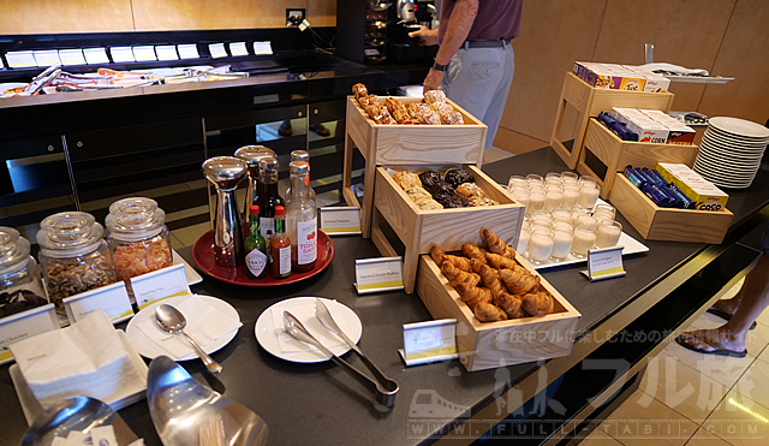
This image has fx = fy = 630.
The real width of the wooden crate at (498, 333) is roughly 8 inches.
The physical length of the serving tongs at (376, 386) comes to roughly 9 inches.
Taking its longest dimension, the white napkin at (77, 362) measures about 7 inches.
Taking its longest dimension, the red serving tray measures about 11 inches.
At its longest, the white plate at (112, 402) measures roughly 8 inches.
